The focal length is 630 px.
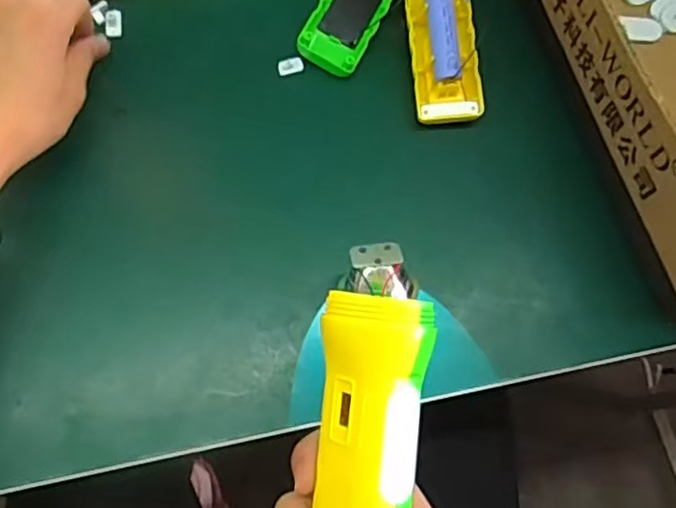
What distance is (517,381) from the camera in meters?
0.374

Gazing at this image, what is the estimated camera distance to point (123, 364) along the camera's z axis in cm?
36.2

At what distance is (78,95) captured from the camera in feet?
1.184

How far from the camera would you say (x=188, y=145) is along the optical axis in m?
0.407

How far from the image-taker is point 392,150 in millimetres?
413

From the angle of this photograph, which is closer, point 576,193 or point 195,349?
point 195,349

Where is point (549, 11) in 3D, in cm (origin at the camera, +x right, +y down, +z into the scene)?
(13.8, -15.9, 40.8)

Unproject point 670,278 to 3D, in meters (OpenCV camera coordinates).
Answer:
(0.188, 0.013, 0.367)

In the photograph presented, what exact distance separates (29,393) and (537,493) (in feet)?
3.152

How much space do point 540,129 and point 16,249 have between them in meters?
0.338

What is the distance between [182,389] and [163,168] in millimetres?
140

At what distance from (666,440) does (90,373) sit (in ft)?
3.258

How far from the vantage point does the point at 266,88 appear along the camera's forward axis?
1.381ft

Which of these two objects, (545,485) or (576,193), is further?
(545,485)

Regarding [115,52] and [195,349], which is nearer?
[195,349]

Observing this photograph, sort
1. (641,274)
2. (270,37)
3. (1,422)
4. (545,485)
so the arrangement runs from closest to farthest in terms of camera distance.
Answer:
(1,422), (641,274), (270,37), (545,485)

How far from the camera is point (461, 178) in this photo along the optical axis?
0.410 m

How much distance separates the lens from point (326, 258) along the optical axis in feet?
1.312

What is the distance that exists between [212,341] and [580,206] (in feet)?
0.797

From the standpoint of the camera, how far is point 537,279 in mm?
395

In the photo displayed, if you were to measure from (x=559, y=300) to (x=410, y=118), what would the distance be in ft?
0.484

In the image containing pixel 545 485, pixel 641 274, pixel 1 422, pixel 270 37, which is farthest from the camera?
pixel 545 485

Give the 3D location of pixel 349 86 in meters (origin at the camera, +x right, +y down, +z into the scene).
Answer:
(0.007, -0.112, 0.419)
